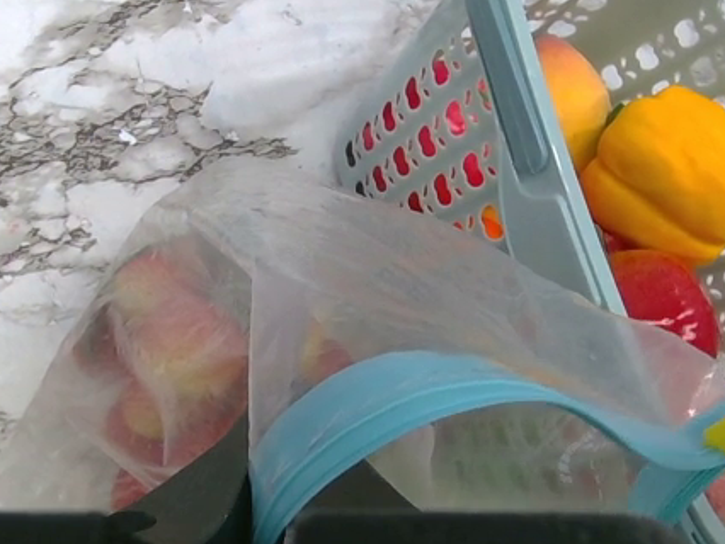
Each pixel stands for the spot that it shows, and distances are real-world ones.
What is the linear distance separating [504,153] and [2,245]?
218 millimetres

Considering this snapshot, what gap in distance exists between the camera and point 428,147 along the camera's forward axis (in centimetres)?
29.3

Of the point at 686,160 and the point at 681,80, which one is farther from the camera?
the point at 681,80

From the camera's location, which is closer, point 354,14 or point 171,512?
point 171,512

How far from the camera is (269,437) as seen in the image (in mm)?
105

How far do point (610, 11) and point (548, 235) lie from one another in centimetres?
20.4

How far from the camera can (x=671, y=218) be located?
32.3 cm

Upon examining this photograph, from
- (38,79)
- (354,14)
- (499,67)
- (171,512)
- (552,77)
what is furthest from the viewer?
(354,14)

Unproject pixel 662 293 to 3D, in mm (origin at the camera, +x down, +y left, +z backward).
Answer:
(10, -134, -307)

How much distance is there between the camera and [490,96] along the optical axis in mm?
226

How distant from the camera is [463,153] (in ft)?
0.890

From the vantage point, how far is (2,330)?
0.280 metres

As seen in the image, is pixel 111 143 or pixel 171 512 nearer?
pixel 171 512

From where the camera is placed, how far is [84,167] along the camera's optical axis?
0.315m

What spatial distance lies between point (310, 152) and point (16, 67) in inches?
6.04

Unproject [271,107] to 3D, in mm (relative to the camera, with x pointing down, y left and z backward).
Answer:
(-90, 51, -373)

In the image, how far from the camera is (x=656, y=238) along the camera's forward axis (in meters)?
0.328

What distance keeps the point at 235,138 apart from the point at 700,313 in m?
0.244

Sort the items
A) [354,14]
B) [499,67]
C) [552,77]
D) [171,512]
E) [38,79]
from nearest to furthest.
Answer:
[171,512] < [499,67] < [38,79] < [552,77] < [354,14]

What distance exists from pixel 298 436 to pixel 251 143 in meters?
0.277

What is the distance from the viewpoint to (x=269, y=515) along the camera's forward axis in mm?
77

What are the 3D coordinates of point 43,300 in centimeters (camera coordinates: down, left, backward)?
(1.3, 14.4, -29.1)

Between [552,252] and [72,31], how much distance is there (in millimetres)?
257
